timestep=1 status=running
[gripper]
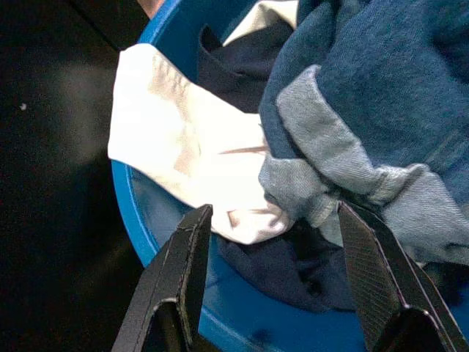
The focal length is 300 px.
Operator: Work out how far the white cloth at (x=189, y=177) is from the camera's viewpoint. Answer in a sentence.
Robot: In camera coordinates, the white cloth at (x=189, y=177) has a depth of 8.6 inches.
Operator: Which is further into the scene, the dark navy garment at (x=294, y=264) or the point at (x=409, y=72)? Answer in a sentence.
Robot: As for the dark navy garment at (x=294, y=264) and the point at (x=409, y=72), the farther away is the dark navy garment at (x=294, y=264).
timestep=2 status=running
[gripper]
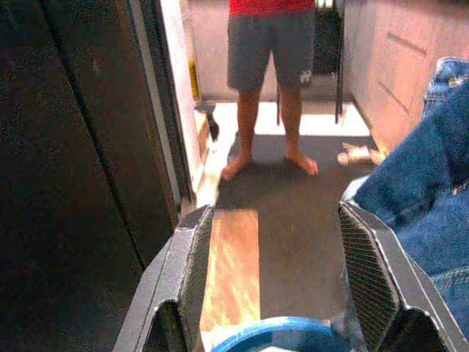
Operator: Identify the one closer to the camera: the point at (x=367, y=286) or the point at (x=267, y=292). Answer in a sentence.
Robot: Measured from the camera, the closer of the point at (x=367, y=286) and the point at (x=267, y=292) is the point at (x=367, y=286).
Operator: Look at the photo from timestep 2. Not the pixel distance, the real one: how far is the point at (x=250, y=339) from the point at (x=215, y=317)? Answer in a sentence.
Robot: Going straight from the point at (x=250, y=339) to the point at (x=215, y=317) covers 20.4 inches.
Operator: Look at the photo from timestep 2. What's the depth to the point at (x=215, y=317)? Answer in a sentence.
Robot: The camera depth at the point at (x=215, y=317) is 35.7 inches.
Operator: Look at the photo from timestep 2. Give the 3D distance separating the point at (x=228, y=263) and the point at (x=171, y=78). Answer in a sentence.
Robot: Measured in 3D, the distance from the point at (x=228, y=263) to the point at (x=171, y=78) is 26.2 inches.
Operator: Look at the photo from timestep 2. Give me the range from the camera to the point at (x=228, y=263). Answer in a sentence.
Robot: The distance from the camera to the point at (x=228, y=263) is 41.1 inches.
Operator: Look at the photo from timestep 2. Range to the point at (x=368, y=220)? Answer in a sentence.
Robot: Along the camera's viewing axis, the point at (x=368, y=220) is 3.7 inches out.
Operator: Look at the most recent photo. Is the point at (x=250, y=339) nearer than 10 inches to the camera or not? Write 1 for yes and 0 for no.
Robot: 0
